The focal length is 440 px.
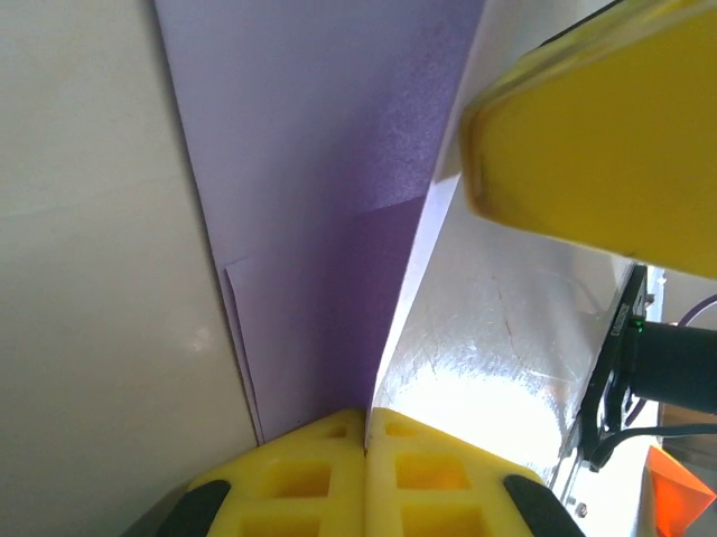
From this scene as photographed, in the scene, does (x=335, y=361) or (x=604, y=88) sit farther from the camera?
(x=335, y=361)

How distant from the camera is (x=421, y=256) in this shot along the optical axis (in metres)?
0.113

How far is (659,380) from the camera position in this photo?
0.320 m

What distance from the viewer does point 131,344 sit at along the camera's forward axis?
0.061 meters

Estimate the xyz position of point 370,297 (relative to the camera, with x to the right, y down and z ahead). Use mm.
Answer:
(2, 6, 95)

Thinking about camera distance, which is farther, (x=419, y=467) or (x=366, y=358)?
(x=366, y=358)

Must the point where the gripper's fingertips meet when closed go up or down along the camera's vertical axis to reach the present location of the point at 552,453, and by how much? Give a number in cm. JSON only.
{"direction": "down", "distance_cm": 6.7}

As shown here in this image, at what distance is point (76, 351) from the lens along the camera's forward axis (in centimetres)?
5.6

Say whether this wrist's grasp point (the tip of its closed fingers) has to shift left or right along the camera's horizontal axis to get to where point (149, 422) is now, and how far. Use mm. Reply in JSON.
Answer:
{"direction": "left", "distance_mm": 32}

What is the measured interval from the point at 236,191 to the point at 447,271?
7.5 centimetres

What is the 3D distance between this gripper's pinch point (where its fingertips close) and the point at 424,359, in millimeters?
35

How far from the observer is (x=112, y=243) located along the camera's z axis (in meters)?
0.058

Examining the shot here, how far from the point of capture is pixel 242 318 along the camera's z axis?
0.074 meters

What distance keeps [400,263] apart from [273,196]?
1.40 inches

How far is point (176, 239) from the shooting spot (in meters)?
0.065

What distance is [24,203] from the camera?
5.0 cm

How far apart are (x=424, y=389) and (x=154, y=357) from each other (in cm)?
8.1

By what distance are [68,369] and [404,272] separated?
6.7cm

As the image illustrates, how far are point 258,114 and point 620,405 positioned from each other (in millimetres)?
346

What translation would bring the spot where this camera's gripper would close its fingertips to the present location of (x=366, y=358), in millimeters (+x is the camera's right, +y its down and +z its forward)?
(0, -15, 3)

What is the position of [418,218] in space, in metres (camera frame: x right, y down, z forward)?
(0.014, -0.012, 0.104)

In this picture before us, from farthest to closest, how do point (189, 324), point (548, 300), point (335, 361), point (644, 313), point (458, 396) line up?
point (644, 313) → point (548, 300) → point (458, 396) → point (335, 361) → point (189, 324)

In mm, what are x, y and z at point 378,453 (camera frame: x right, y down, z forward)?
(3, 30, 71)

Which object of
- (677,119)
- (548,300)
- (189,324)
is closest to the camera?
(677,119)

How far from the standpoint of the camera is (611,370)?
30.7 cm

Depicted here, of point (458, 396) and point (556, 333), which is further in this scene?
point (556, 333)

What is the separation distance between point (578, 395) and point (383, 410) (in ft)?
0.772
